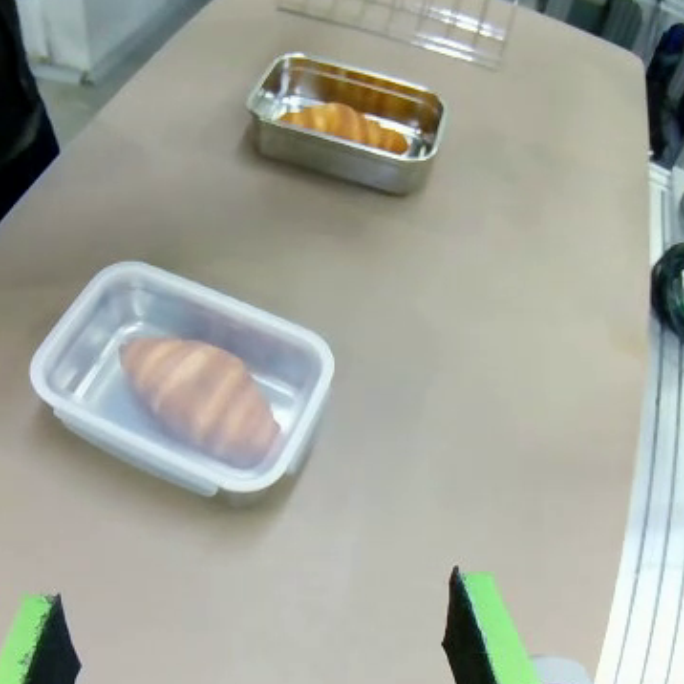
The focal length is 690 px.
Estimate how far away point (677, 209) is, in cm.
86.7
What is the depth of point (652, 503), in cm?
64.2
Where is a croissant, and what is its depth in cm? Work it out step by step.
Pixel: (201, 392)
Endpoints: (166, 428), (236, 358)
Span in pixels = √((236 - 166)² + (428 - 358)²) = 99 px
Physical span ≈ 7.1 cm
Distance from the camera = focal length · physical span / span in pixels = 690 · 7.1 / 99 = 49.5 cm
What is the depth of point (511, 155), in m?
0.69
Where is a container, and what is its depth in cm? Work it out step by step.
Pixel: (134, 300)
Endpoints: (54, 326), (313, 437)
Span in pixels = √((313 - 54)² + (437 - 326)²) = 282 px
Physical span ≈ 19.9 cm
Distance from the camera = focal length · physical span / span in pixels = 690 · 19.9 / 282 = 48.7 cm
